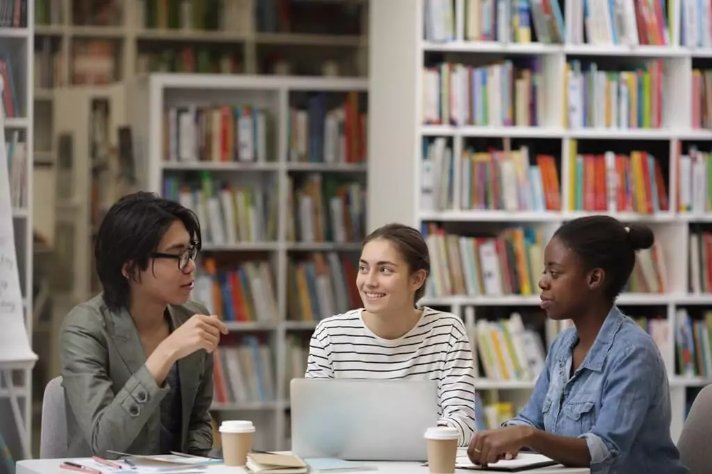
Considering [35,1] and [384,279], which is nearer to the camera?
[384,279]

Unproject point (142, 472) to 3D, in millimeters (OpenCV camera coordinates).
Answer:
(-453, 501, 4316)

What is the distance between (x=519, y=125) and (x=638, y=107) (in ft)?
1.81

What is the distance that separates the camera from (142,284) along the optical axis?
17.2ft

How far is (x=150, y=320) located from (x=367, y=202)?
4616 mm

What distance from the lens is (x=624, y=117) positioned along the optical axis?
8.52m

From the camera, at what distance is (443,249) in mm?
8282

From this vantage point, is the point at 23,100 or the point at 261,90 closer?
the point at 23,100

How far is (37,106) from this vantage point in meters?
11.9

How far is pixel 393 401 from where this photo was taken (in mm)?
4458

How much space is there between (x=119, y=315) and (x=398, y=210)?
3.35 metres

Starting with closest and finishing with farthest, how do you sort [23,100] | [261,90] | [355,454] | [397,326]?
[355,454] < [397,326] < [23,100] < [261,90]

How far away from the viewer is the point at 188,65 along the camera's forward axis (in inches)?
462

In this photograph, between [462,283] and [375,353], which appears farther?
[462,283]

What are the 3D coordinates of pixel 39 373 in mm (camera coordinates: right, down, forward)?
(-1837, 792, 11784)

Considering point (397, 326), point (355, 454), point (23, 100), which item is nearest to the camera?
point (355, 454)

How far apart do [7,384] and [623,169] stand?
2.84m

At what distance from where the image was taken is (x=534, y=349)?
8463 mm

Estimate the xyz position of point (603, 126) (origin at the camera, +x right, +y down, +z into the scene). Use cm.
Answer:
(104, -46, 850)

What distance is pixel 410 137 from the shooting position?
824cm

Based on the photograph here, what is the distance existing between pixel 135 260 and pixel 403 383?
105 cm

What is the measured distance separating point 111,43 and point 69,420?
691cm

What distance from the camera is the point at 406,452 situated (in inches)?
179
